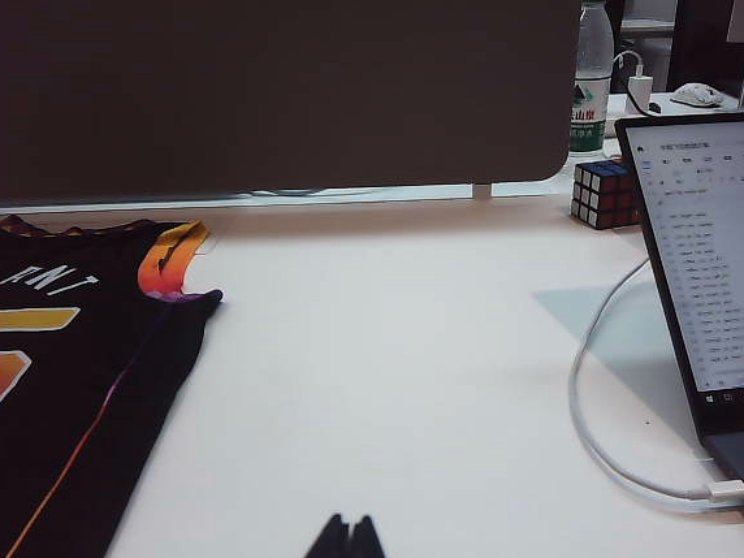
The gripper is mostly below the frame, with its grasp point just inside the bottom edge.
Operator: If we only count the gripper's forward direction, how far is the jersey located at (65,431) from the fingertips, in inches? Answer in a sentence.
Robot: Counting only the direction the gripper points, the jersey located at (65,431) is ahead of the jaw tips by 7.7 in.
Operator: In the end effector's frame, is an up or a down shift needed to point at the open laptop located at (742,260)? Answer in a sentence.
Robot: In gripper coordinates, the vertical direction toward the open laptop located at (742,260) is down.
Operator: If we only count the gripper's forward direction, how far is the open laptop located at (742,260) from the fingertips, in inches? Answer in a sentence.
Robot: Counting only the direction the gripper points, the open laptop located at (742,260) is ahead of the jaw tips by 10.8 in.
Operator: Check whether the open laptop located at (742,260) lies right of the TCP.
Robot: yes
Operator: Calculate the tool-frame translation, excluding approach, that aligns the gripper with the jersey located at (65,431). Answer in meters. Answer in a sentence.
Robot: To center the jersey located at (65,431) on the tool axis, the gripper moves 0.200 m left and 0.164 m down.
